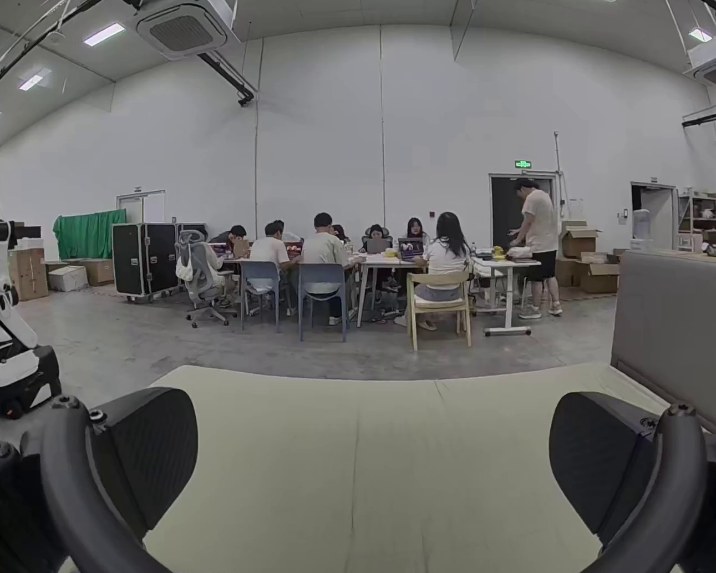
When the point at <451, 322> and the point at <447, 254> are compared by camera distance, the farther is the point at <451, 322>.
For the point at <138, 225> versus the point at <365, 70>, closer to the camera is the point at <138, 225>.
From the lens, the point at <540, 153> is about 5.20 meters away.
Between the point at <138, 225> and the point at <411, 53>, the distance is 5.91 meters.
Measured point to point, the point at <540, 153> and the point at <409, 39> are 3.59 meters apart.
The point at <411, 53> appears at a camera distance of 5.03 meters.
